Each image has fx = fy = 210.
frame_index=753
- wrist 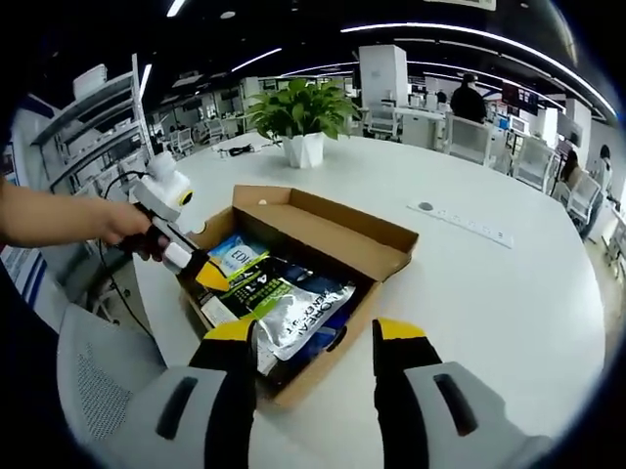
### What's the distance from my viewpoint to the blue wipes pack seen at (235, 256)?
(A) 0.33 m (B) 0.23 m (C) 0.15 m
(A)

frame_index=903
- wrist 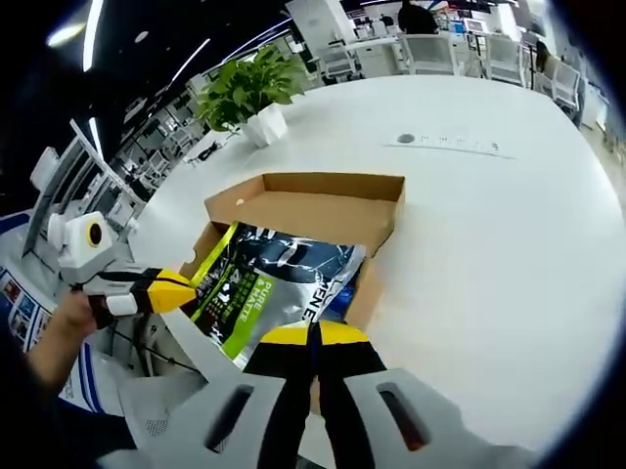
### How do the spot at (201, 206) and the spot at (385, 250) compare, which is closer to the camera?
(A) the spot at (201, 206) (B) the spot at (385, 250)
(B)

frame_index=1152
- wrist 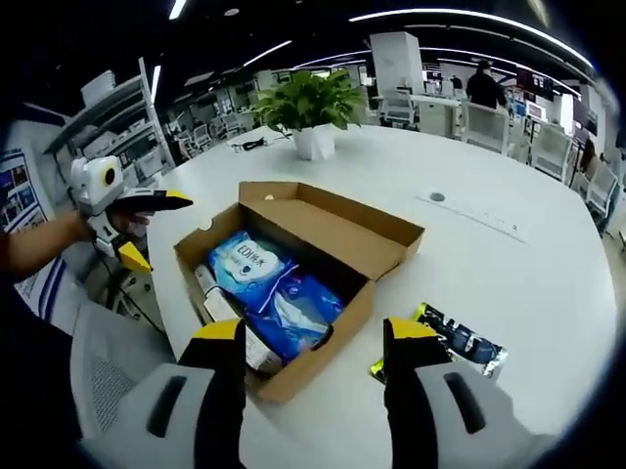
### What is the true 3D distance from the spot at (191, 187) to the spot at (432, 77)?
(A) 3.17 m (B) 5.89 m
(B)

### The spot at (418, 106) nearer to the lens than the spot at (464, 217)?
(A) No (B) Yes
(A)

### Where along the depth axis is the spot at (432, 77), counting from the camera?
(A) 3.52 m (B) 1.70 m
(A)

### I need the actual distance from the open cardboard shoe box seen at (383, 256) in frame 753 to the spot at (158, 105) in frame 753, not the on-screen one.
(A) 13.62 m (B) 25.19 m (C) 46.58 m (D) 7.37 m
(D)

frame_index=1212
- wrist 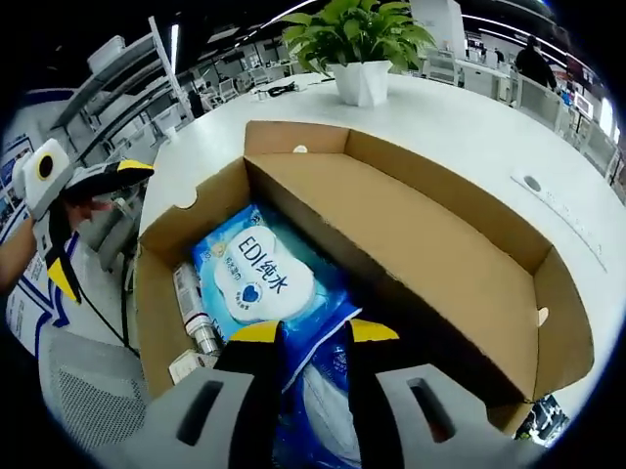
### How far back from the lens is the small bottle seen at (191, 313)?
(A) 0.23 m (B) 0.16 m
(B)

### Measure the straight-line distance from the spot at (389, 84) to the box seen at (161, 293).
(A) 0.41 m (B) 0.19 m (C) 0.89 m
(C)

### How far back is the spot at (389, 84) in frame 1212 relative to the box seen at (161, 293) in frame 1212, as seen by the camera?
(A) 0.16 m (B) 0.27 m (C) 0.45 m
(C)

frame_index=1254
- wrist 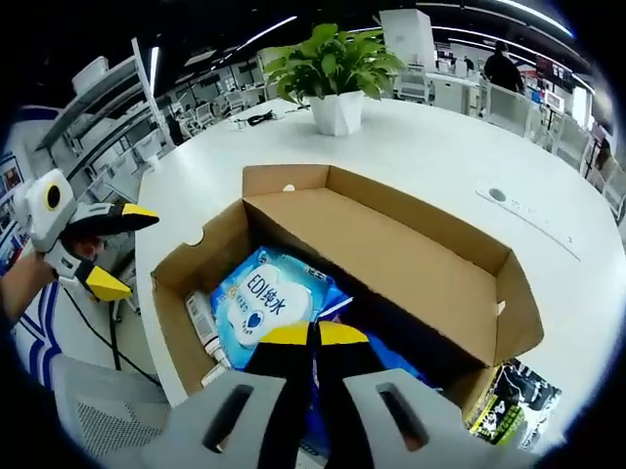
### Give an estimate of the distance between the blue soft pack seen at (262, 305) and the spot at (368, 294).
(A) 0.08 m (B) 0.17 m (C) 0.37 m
(A)

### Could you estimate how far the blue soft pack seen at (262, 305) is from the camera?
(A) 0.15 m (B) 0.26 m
(A)

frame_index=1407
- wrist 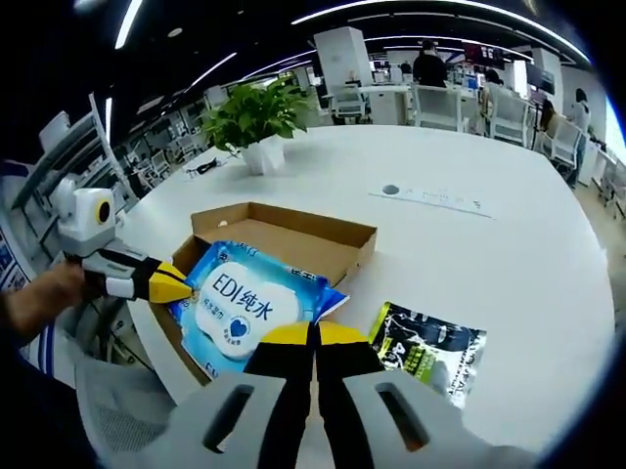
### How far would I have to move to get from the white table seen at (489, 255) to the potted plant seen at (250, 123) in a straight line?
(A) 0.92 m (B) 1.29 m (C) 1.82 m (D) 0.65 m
(D)

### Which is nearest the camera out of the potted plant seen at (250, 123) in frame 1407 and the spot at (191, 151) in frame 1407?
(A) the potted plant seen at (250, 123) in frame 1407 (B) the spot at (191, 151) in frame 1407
(A)

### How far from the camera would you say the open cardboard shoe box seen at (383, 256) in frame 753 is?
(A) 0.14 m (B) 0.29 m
(B)

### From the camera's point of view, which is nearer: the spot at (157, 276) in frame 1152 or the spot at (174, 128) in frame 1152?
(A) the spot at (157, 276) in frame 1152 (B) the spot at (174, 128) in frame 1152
(A)

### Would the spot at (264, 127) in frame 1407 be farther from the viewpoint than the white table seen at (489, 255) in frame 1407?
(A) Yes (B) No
(A)

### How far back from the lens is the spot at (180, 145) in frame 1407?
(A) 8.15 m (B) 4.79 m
(B)

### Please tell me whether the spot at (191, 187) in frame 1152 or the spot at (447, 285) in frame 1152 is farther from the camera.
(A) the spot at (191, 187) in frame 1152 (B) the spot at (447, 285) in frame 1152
(A)

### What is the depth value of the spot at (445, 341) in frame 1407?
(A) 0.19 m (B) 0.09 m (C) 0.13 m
(A)

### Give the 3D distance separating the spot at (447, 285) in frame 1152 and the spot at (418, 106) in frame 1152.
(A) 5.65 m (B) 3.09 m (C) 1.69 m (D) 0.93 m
(B)

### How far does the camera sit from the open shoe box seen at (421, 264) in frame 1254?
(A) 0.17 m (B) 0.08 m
(A)

